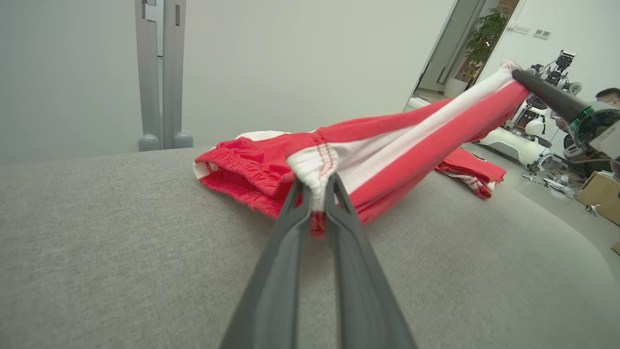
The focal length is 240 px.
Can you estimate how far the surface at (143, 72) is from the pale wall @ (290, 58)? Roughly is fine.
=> 14 in
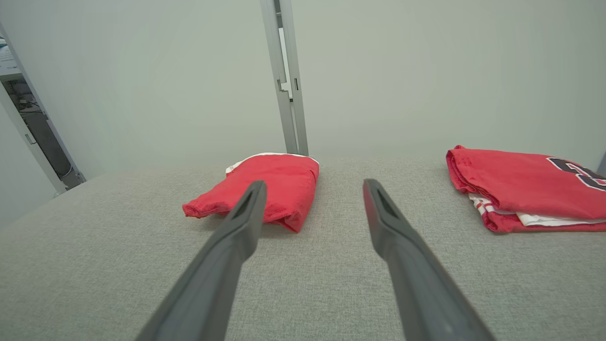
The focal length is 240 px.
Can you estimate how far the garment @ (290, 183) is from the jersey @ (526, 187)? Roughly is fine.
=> 12 in
